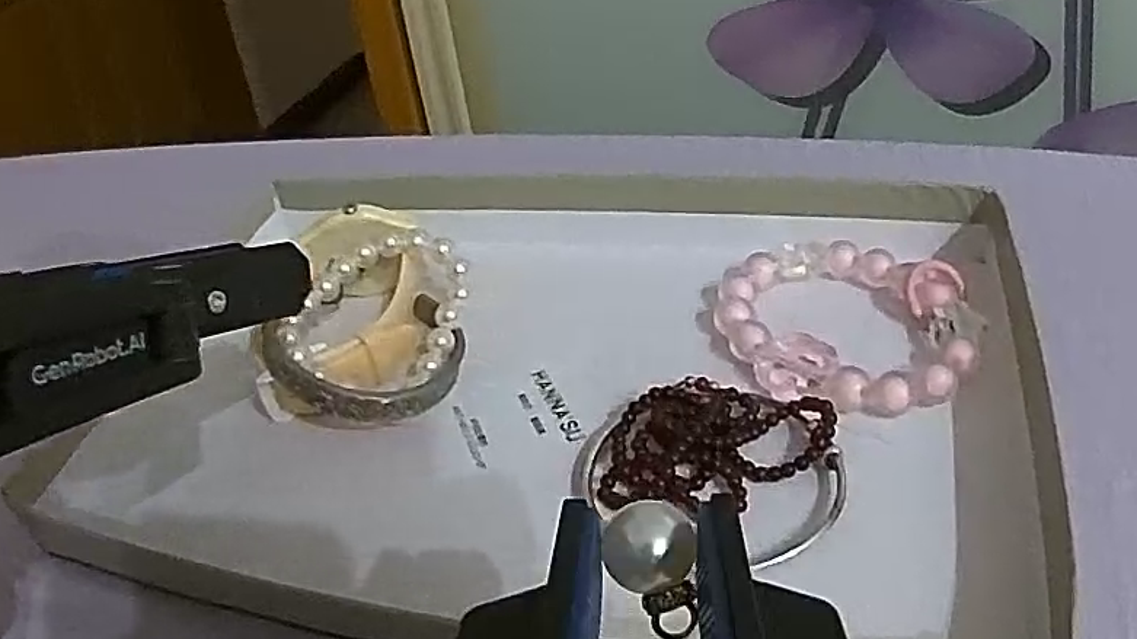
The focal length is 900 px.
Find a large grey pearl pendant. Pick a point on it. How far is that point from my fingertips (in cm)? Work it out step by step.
Where the fingertips would meet: pixel (656, 548), depth ≈ 12.9 cm
Large grey pearl pendant: pixel (647, 540), depth ≈ 11.9 cm
Ahead = object depth − fingertip depth = 11.9 − 12.9 = -1.0 cm
Right of the fingertips ≈ -0.1 cm
Down from the fingertips ≈ -0.4 cm
Straight-line distance = √(ahead² + right² + down²) = √((-1.0)² + (-0.1)² + (-0.4)²) = 1.1 cm
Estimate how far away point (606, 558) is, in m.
0.12
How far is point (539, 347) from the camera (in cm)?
29.7
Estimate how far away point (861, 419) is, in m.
0.26
